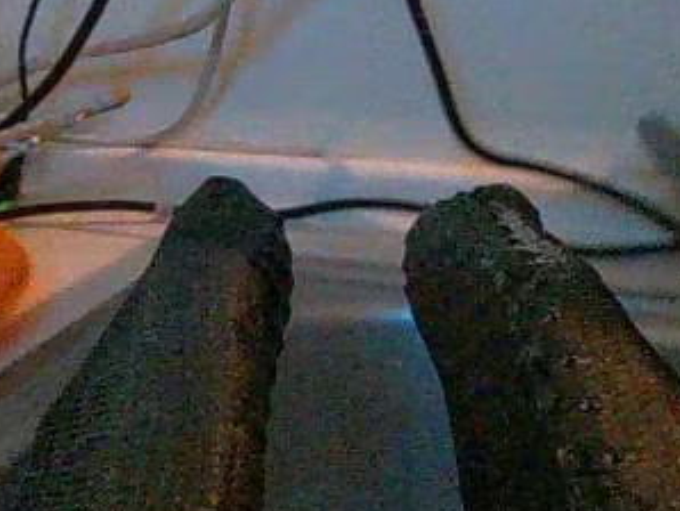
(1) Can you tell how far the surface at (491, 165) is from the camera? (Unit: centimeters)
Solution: 43.5 centimetres.
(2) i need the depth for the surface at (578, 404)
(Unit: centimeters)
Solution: 6.9 centimetres.
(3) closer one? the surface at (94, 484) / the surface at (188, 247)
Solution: The surface at (94, 484).
